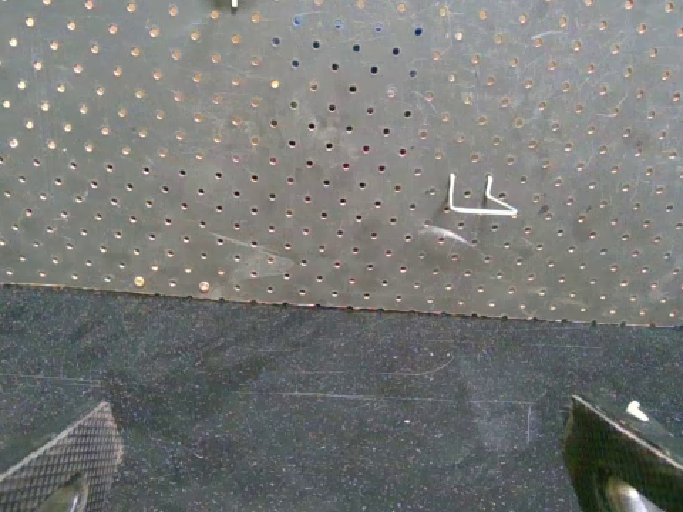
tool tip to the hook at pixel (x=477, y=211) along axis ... 26 centimetres.
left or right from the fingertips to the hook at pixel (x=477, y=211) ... Right.
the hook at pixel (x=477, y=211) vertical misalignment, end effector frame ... 5 centimetres down.
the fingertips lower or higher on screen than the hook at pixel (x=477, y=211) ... Lower.
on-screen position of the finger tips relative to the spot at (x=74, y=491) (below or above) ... Above.
